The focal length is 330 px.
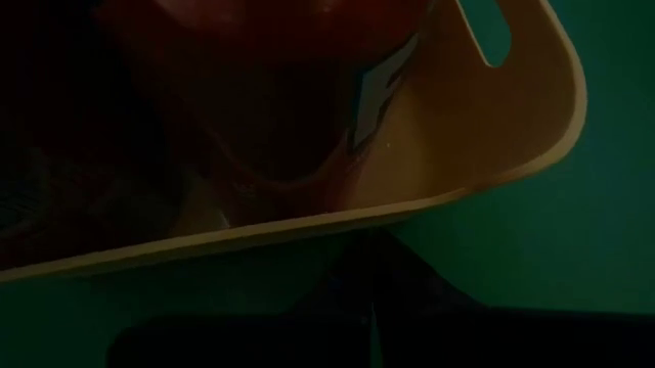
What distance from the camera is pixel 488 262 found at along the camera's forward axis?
0.502 ft

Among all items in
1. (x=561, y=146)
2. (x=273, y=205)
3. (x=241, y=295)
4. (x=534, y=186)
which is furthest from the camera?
(x=534, y=186)

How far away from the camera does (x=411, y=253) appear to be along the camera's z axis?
8.5 cm

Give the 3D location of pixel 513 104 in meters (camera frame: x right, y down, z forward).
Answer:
(0.063, -0.028, 0.115)

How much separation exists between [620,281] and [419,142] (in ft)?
0.374

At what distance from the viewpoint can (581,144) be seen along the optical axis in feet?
0.600

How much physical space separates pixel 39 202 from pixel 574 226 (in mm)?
211

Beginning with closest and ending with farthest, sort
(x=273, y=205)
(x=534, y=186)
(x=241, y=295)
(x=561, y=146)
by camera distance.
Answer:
(x=561, y=146), (x=273, y=205), (x=241, y=295), (x=534, y=186)

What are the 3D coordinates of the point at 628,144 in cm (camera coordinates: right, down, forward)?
(16.8, -2.3, 18.6)

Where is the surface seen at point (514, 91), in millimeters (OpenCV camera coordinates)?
(63, -33, 114)

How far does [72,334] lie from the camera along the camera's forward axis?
0.411ft

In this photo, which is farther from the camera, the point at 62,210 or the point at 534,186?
the point at 534,186

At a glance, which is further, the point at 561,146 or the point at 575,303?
the point at 575,303

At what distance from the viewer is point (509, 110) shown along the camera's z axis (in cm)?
11.7

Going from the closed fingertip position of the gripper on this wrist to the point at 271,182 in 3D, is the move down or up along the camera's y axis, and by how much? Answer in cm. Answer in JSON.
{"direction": "up", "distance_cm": 1.9}

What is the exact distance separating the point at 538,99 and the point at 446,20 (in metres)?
0.064

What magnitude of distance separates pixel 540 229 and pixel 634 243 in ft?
0.157

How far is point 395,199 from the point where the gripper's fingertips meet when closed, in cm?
5.3

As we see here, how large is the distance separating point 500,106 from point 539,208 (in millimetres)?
73

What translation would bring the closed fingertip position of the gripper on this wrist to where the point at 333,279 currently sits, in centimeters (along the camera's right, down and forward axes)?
(-1.0, 0.1, -4.0)

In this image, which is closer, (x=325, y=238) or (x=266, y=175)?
(x=266, y=175)

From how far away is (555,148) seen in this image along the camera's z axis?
0.081 metres

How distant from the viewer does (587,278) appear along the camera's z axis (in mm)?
153

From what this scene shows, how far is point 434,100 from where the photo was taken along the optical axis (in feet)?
0.525

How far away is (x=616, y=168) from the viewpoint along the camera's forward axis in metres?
0.179

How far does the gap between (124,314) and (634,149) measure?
0.876ft

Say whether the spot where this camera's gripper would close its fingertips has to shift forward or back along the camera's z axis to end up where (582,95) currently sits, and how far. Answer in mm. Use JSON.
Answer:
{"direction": "back", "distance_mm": 23}
